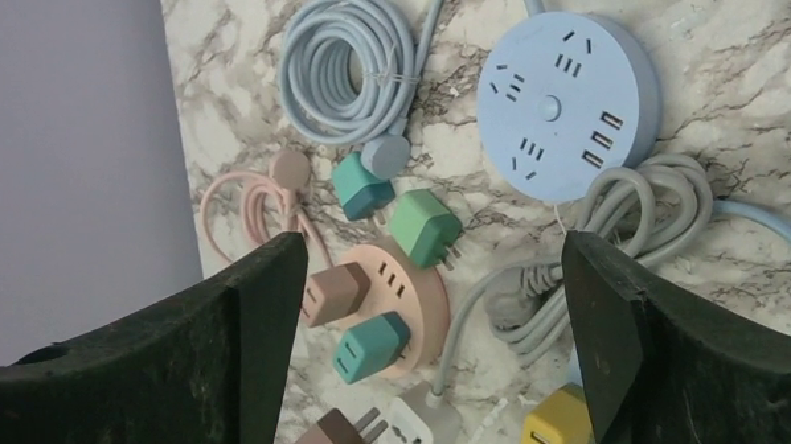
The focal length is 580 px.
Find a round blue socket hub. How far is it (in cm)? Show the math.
Position in the image: (568, 86)
Edge pixels: (485, 148), (646, 54)
Span in the image = √((646 − 485)² + (148 − 54)²) = 186 px
True span ≈ 11.0 cm
Distance = focal length × true span ÷ span in the image = 580 × 11.0 ÷ 186 = 34.3 cm
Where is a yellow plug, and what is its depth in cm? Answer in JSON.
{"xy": [557, 439], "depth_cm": 29.5}
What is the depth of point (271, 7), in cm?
55.0
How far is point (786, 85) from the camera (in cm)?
27.3
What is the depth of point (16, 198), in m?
0.622
